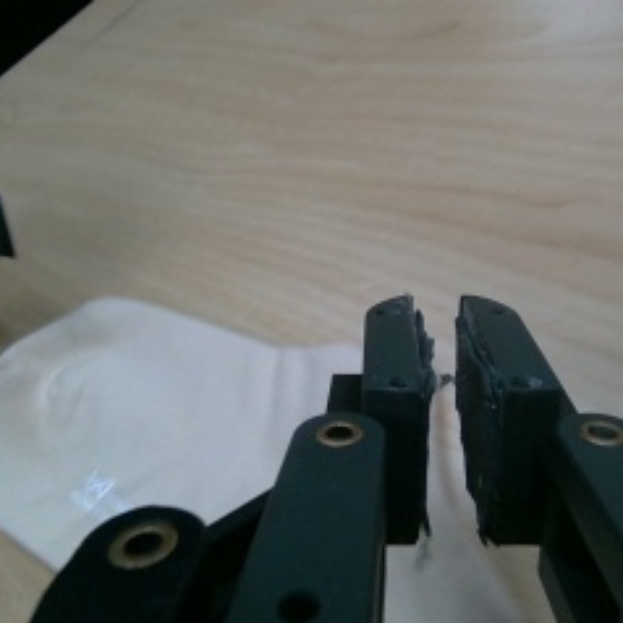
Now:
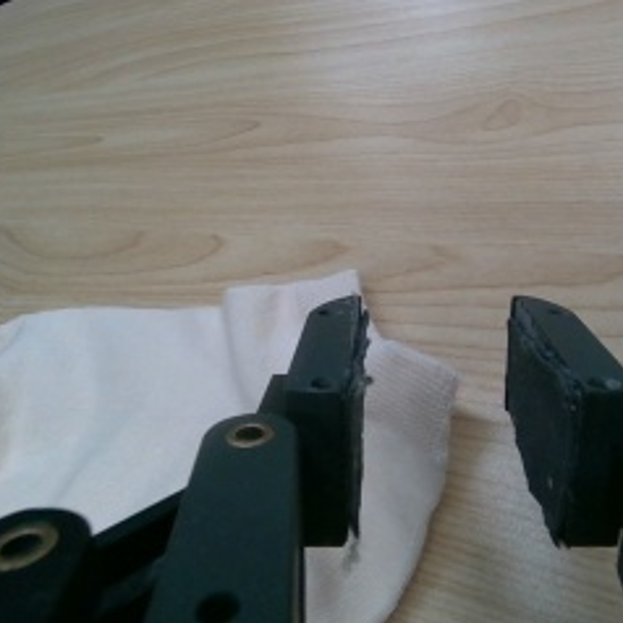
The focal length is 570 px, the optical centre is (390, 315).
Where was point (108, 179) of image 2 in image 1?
out of view
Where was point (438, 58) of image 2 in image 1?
out of view
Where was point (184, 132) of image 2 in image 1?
out of view
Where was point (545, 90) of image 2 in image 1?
out of view
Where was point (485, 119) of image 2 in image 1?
out of view
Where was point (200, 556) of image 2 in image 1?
on the gripper
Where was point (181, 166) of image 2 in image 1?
out of view
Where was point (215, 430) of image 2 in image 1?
on the gripper
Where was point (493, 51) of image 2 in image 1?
out of view
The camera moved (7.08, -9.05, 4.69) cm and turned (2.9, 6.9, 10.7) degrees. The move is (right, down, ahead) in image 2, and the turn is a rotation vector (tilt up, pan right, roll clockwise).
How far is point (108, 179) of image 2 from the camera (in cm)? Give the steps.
In image 1: out of view, so can't triangulate
Estimated depth ≈ 25.2 cm
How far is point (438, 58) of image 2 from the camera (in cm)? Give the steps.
In image 1: out of view, so can't triangulate
Estimated depth ≈ 21.5 cm
